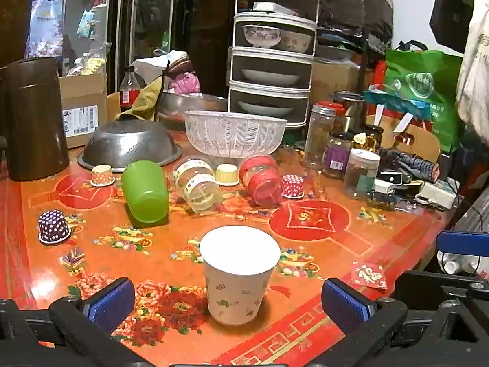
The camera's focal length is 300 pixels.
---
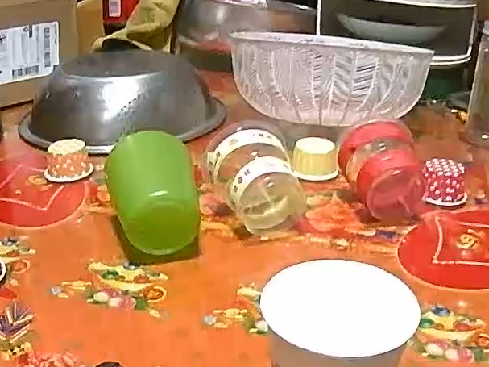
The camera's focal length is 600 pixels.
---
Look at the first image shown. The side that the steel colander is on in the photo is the left.
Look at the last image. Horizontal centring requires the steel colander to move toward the right.
